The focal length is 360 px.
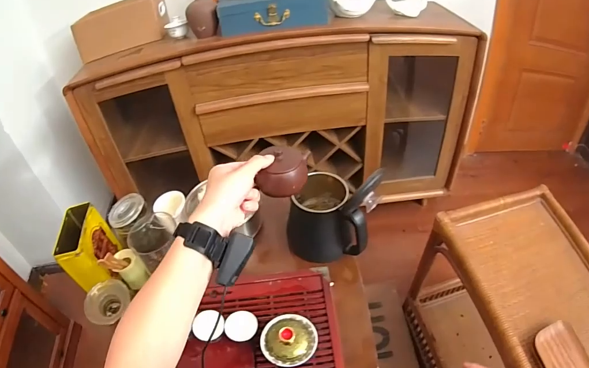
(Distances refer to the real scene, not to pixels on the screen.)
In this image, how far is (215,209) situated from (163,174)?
1214 millimetres

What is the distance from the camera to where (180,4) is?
1147mm

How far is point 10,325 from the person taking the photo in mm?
899

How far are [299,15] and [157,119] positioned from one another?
0.75 metres

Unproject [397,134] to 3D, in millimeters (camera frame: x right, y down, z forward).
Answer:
(575, -291, 1943)

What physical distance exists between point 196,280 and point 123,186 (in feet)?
3.38

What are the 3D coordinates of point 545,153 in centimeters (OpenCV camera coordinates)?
(159.3, -27.6, 186.6)

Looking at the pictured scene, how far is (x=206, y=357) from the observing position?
0.52m

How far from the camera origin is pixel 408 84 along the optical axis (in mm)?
1746

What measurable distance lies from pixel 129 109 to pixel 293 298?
1242mm

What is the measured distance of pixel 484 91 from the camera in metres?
1.61

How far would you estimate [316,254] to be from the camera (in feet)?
2.37

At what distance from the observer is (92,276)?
0.61 m

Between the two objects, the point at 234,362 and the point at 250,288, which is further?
the point at 250,288

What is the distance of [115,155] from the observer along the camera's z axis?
3.870 ft

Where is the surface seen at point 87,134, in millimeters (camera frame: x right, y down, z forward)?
(-717, -203, 1086)

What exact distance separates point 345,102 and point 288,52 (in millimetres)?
260

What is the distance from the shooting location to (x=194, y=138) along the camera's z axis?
1.21 metres

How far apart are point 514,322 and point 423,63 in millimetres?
1321
